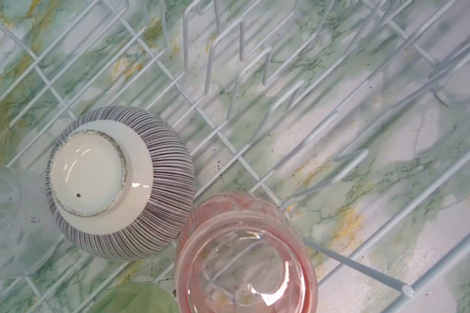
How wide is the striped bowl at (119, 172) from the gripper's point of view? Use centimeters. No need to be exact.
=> 10 centimeters
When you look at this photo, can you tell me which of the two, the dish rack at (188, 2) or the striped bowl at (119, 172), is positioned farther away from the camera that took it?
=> the dish rack
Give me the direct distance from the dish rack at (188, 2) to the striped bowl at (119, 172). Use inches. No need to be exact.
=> 7 inches
